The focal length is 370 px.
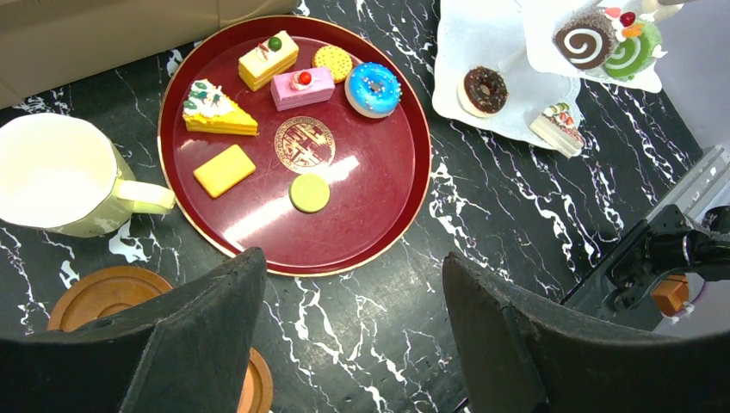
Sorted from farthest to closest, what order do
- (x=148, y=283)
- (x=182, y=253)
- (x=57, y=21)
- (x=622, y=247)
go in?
(x=622, y=247)
(x=182, y=253)
(x=148, y=283)
(x=57, y=21)

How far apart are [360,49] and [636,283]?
1.699ft

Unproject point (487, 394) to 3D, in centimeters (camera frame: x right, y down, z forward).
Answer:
(3.4, 4.9, 9.8)

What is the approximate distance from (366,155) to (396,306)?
18.3 cm

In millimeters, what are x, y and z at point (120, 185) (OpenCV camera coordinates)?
(-178, -19, 277)

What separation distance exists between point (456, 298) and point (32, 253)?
1.283 ft

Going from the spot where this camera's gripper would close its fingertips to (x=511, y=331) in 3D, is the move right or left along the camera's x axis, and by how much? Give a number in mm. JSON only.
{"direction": "right", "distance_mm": 37}

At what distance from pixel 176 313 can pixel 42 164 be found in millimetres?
255

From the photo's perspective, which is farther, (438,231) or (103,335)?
(438,231)

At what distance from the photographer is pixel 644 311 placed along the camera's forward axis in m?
0.551

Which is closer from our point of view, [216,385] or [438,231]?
[216,385]

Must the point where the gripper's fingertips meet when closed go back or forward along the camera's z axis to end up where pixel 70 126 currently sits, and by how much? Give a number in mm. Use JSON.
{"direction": "forward", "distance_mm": 114}

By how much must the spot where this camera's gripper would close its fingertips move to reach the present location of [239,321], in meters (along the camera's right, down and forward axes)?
(-0.035, 0.017, -0.032)

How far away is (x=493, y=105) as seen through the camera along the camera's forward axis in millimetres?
495

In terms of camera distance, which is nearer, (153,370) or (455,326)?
(153,370)

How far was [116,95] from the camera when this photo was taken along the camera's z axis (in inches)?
15.01

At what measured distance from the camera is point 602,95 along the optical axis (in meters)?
0.608

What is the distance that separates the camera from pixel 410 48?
0.506 meters

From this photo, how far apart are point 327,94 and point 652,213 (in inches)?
21.95

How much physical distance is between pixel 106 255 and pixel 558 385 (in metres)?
0.400

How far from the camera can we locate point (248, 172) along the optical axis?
397mm

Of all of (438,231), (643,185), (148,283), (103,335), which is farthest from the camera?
(643,185)

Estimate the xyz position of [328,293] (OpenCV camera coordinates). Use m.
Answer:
(-0.033, 0.093, 0.412)

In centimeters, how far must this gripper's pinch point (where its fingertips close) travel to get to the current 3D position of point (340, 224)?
27.8

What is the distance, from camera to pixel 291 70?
0.442 meters

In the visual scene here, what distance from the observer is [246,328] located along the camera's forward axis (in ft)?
0.408

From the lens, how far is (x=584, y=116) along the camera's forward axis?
587 millimetres
